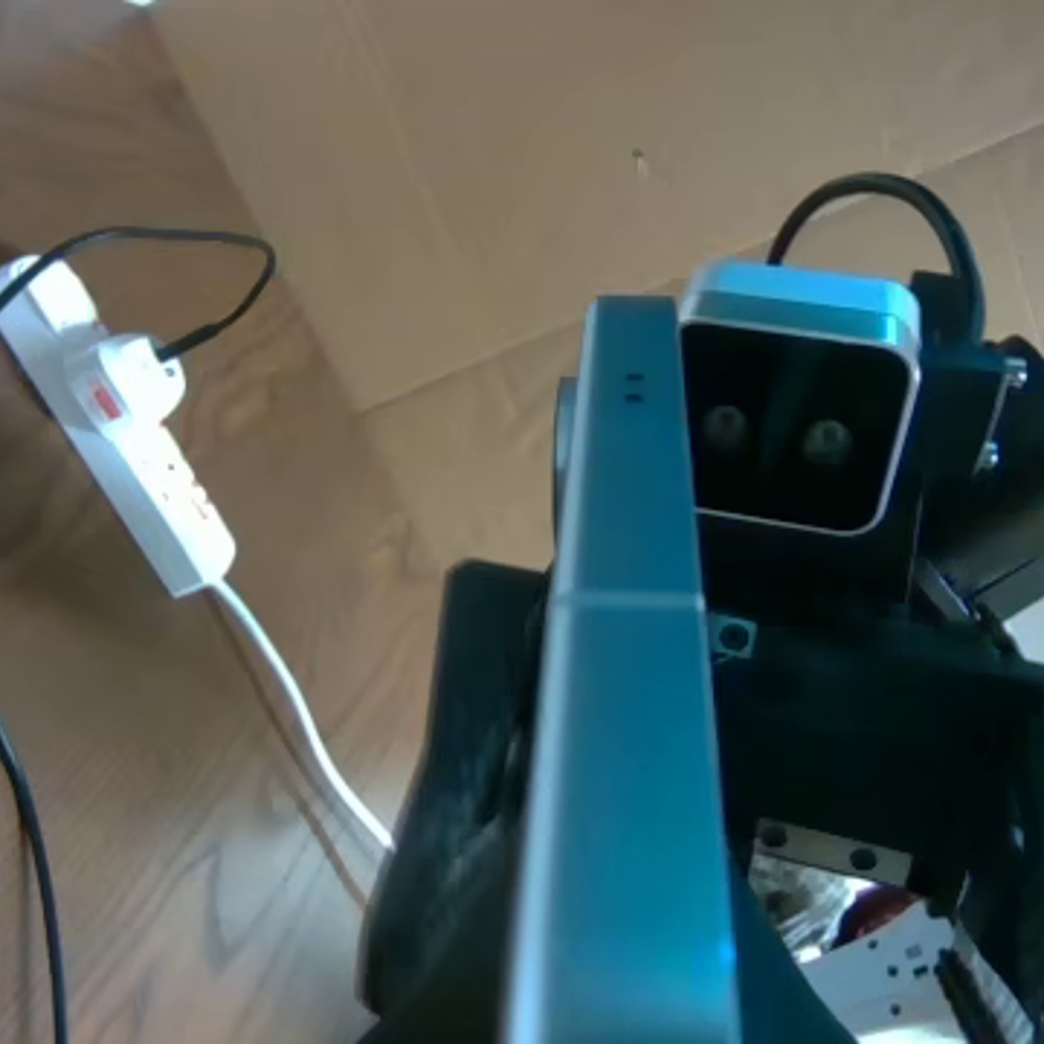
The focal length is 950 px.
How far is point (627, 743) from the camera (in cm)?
7.3
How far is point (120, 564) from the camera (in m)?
0.530
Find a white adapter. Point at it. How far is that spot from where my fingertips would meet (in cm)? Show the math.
Where the fingertips would meet: at (595, 857), depth: about 9.5 cm
White adapter: at (111, 390), depth: about 49.8 cm
Ahead = object depth - fingertip depth = 49.8 - 9.5 = 40.3 cm
Right of the fingertips: about -26.1 cm
Down from the fingertips: about -10.5 cm
Straight-line distance = sqrt(ahead^2 + right^2 + down^2) = sqrt(40.3^2 + (-26.1)^2 + (-10.5)^2) = 49.1 cm
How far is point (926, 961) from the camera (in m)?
0.478
